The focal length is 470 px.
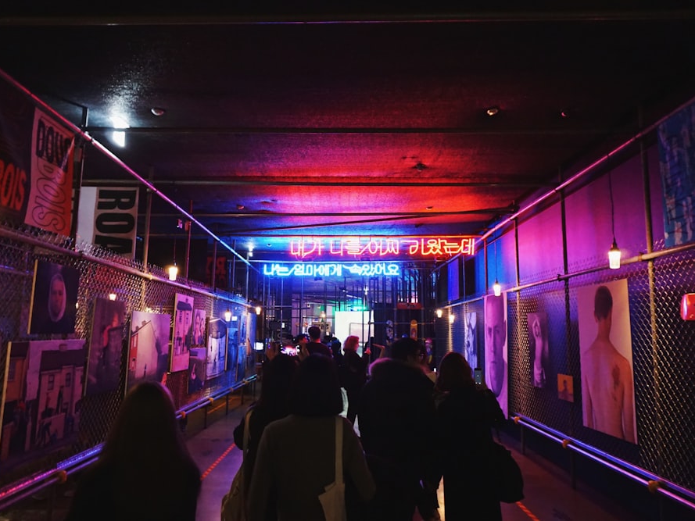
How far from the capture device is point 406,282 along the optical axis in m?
19.9

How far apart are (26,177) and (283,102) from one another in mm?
2961

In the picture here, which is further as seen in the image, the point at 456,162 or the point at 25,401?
the point at 456,162

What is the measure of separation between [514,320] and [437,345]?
695 centimetres

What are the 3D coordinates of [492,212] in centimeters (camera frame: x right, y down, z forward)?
(312, -103, 1023)

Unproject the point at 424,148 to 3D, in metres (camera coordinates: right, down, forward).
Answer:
(1.17, -1.70, 7.17)

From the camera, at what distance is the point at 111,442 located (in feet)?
6.32

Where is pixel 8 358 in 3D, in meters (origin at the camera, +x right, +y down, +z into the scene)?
(-2.59, 0.75, 3.54)

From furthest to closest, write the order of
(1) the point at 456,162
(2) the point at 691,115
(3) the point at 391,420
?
(1) the point at 456,162
(2) the point at 691,115
(3) the point at 391,420

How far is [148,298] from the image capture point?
6407 millimetres

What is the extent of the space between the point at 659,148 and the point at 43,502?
311 inches

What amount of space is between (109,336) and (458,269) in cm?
1107

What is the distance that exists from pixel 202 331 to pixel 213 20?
6235mm

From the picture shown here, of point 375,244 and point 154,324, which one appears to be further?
point 375,244

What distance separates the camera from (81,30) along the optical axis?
4300 mm

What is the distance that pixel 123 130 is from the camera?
580cm

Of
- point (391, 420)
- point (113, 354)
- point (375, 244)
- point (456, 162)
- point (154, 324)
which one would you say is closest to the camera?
point (391, 420)

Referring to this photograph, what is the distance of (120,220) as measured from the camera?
6756 mm

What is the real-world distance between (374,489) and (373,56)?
3.92 m

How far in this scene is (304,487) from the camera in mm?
2448

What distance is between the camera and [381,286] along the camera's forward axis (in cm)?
2596

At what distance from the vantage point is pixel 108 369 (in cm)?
510

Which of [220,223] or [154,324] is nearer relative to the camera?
[154,324]
